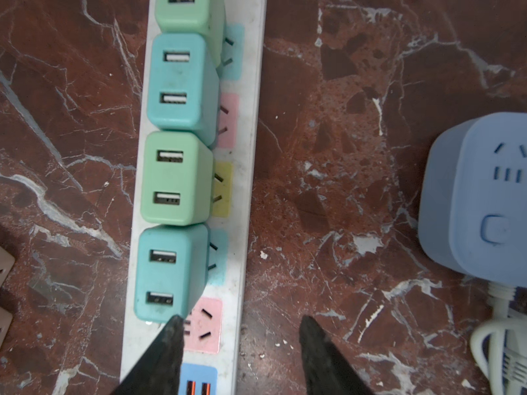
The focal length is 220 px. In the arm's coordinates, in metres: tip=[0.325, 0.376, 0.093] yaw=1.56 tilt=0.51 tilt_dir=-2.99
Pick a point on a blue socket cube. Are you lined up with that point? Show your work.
Blue socket cube: pixel (494, 201)
Going straight down, the gripper lands at: (243, 284)
Error right in the picture ≈ 0.152 m
Error up in the picture ≈ 0.050 m
Picture right, in the arm's axes = (cos(yaw), sin(yaw)) = (cos(1.56), sin(1.56)) = (0.011, 1.000)
Picture up, in the arm's axes = (-sin(yaw), cos(yaw)) = (-1.000, 0.011)
Move = error right × picture right + error up × picture up = 0.152 × (0.011, 1.000) + 0.050 × (-1.000, 0.011) = (-0.048, 0.153) m
Goal = tip + move = (0.325, 0.376) + (-0.048, 0.153) = (0.277, 0.529) m
Distance to move = √((-0.048)² + 0.153²) = 0.160 m
Lined up (within 0.02 m)? 0.160 ≥ 0.02, so no
